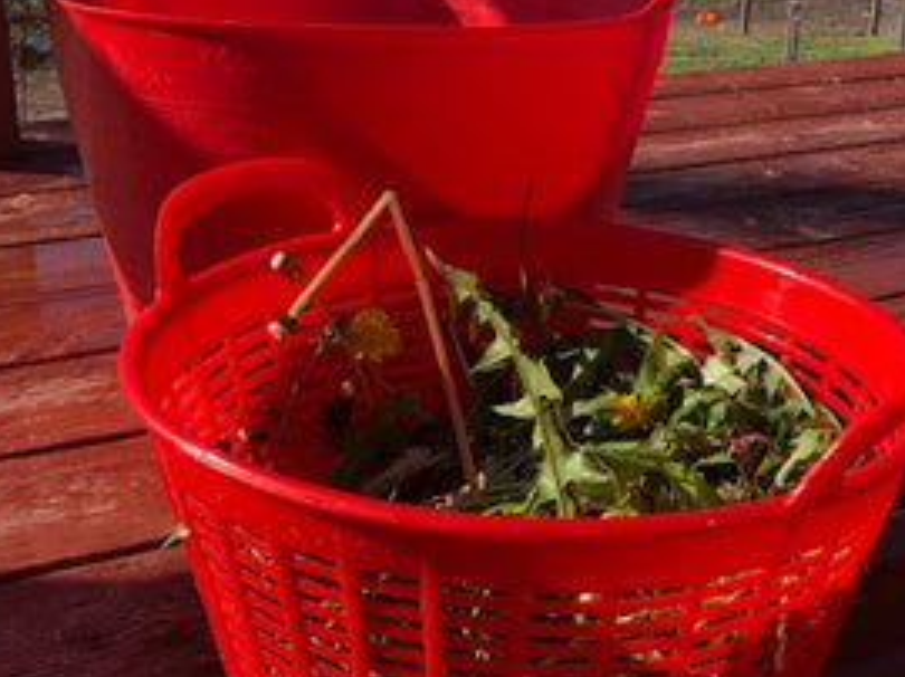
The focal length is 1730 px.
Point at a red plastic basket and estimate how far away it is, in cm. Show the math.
Pixel: (517, 611)
Edges: (175, 511), (839, 611)
Span in the image = √((839 − 175)² + (611 − 511)²) = 671 px
True span ≈ 33.6 cm
Distance = focal length × true span ÷ span in the image = 1730 × 33.6 ÷ 671 = 86.6 cm
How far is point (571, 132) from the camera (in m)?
1.133
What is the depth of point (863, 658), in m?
1.090
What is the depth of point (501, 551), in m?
0.786
